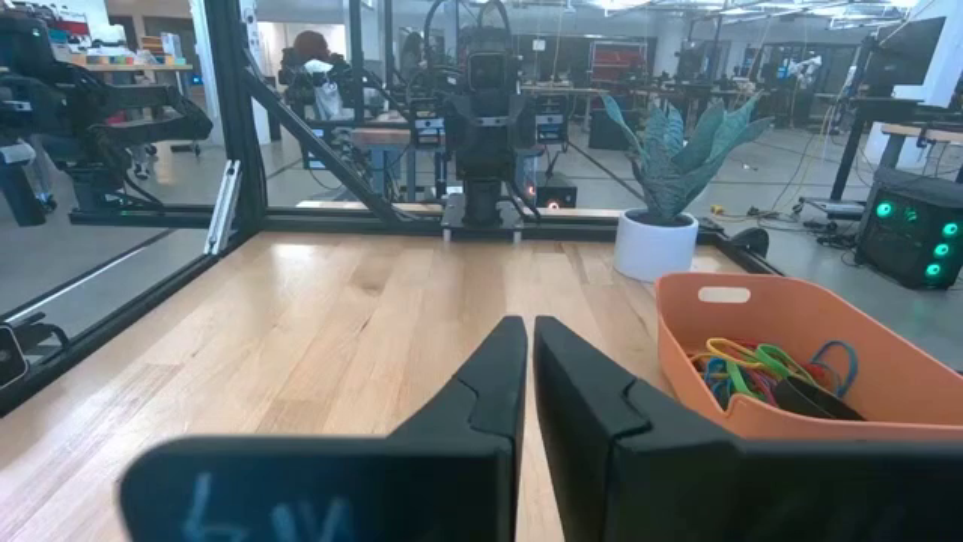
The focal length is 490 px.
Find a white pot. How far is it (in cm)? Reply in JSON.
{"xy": [653, 247], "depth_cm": 60.2}
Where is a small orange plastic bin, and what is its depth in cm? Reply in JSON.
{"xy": [905, 393], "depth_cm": 32.3}
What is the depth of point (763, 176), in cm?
390.0
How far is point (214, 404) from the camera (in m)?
0.371
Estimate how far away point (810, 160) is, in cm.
362.0
